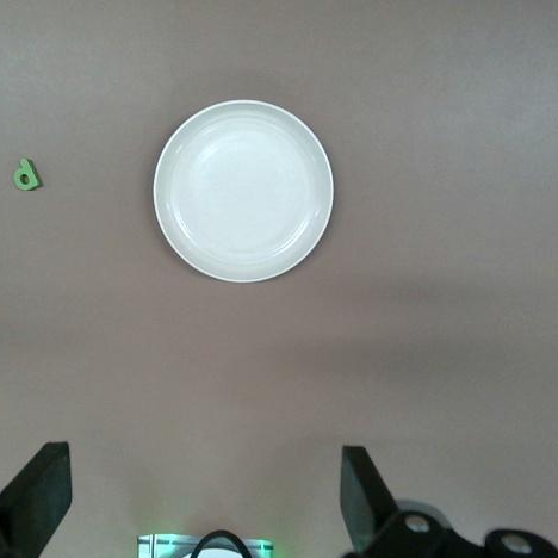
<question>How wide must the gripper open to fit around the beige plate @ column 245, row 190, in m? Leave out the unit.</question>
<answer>0.199</answer>
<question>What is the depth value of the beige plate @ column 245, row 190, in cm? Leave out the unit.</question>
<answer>52.8</answer>
